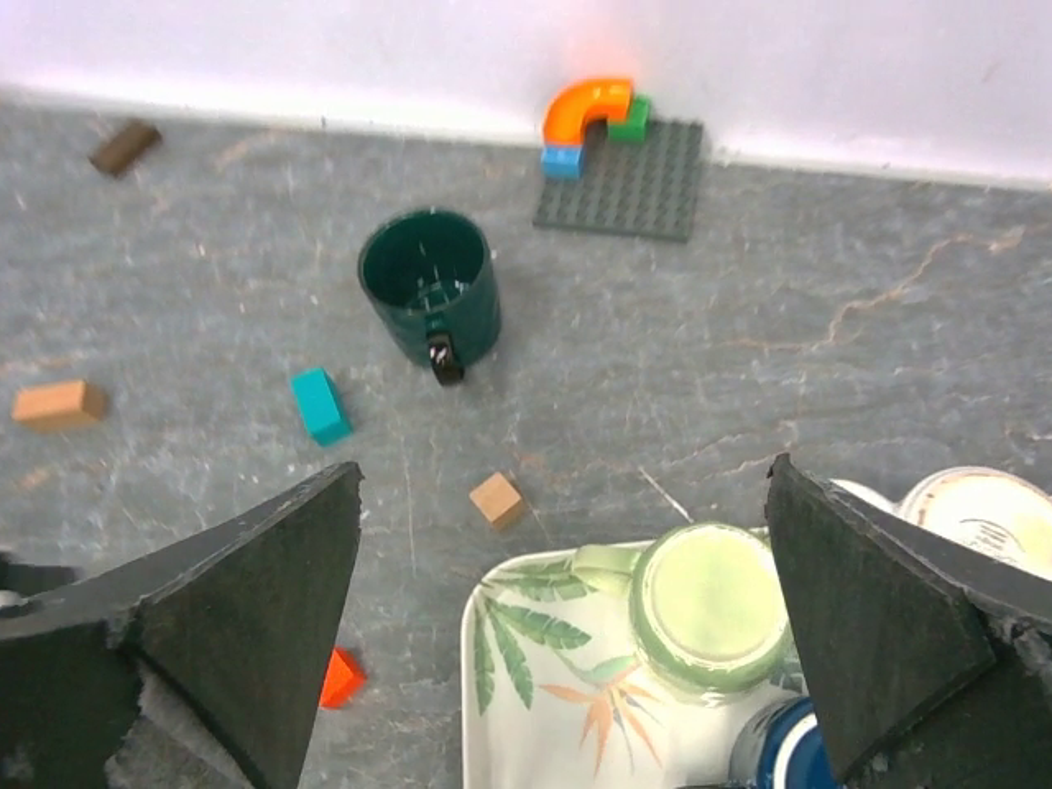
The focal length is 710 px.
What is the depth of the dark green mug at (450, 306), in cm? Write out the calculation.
Real size ≈ 11.3 cm
Edge pixels: (395, 218), (482, 356)
Apparent size = √((482 − 395)² + (356 − 218)²) = 163 px
Depth = focal length × real size ÷ apparent size = 710 × 11.3 ÷ 163 = 49.2 cm
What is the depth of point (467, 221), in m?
0.48
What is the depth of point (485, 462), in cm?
49.3
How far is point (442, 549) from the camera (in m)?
0.47
